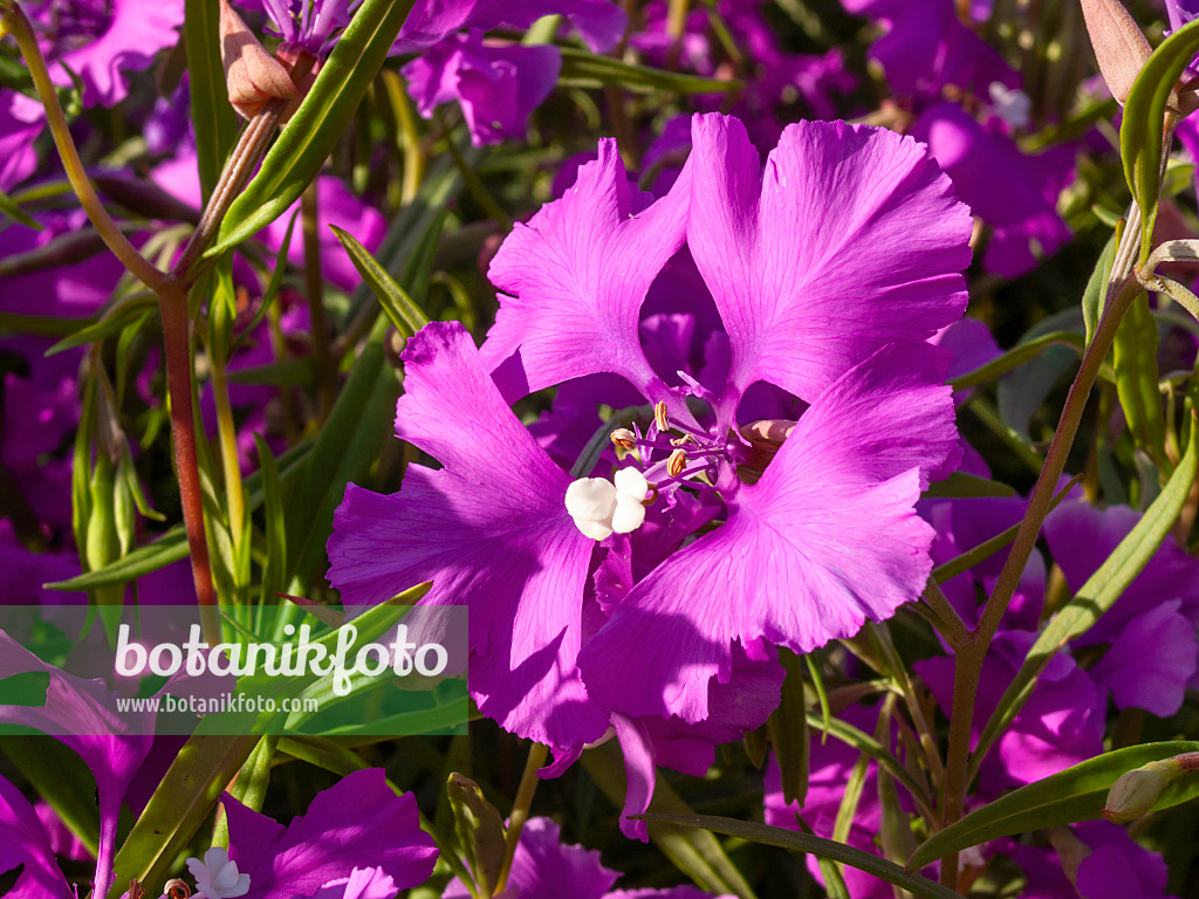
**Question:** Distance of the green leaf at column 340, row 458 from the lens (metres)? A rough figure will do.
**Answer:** 0.11 metres

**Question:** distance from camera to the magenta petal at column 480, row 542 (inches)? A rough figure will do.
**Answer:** 3 inches

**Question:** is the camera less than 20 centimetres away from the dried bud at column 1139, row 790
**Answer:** yes

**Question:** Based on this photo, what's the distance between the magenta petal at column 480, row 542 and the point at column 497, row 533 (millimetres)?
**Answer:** 1 millimetre

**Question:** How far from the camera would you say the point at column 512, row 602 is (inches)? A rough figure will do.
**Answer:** 3 inches

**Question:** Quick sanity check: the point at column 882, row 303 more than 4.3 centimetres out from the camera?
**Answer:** yes

